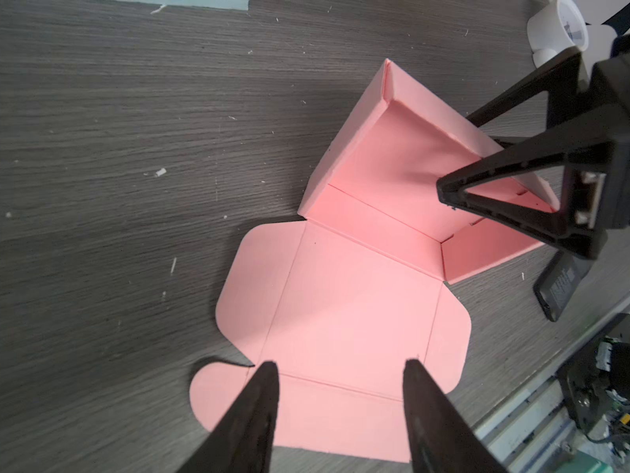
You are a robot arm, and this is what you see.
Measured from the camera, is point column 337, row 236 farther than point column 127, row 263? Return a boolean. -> True
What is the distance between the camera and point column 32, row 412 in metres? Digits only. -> 0.151
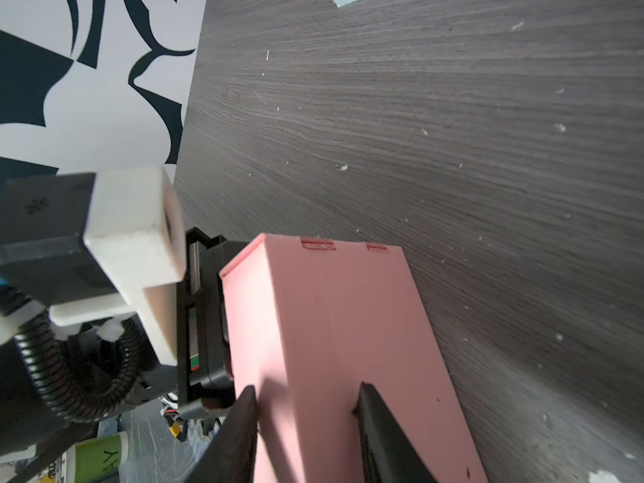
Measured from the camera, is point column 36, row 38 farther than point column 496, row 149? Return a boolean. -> True
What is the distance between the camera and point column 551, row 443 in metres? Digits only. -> 0.117
